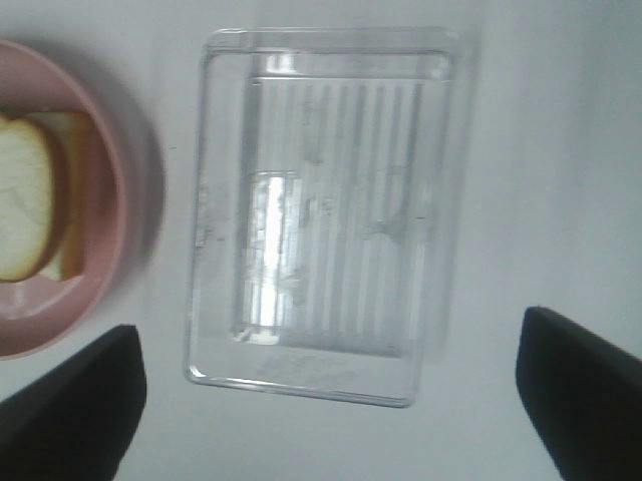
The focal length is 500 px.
Query: Which one's closer to the fingers, the pink plate at (41, 308) or the bread at (32, 172)?
Result: Closest is the bread.
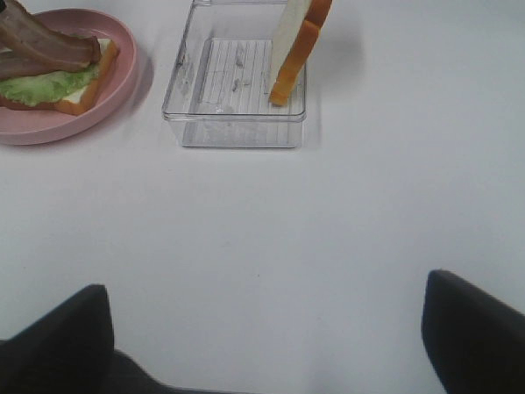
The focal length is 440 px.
Query: Which one's closer to the fingers, the sandwich at (47, 69) or the bread at (303, 17)?
Result: Closest is the bread.
